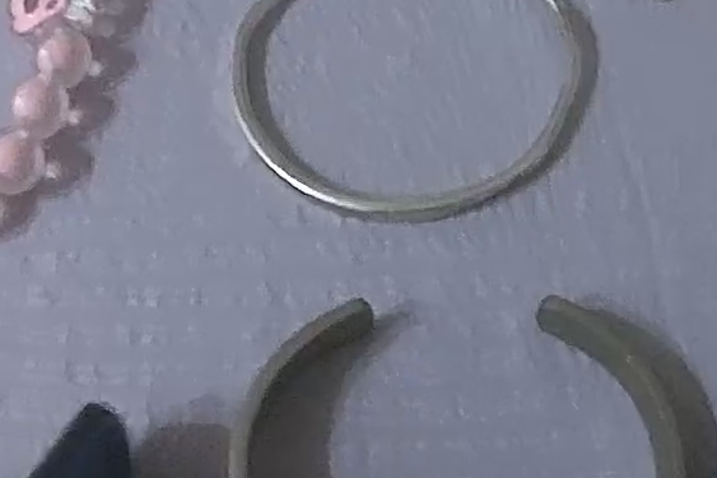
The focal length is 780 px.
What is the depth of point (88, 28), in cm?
16.2
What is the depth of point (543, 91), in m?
0.153
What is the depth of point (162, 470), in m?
0.114
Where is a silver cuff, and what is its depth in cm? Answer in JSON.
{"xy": [250, 50], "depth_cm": 15.8}
